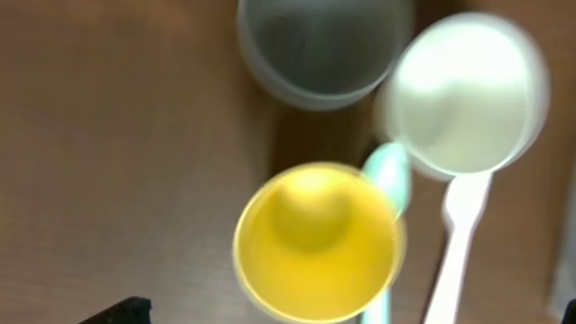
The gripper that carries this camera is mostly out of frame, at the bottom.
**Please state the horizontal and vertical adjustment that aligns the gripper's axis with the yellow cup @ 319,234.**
Left by 0.8 in / down by 3.3 in.

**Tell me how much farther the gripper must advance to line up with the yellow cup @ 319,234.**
Around 6.2 in.

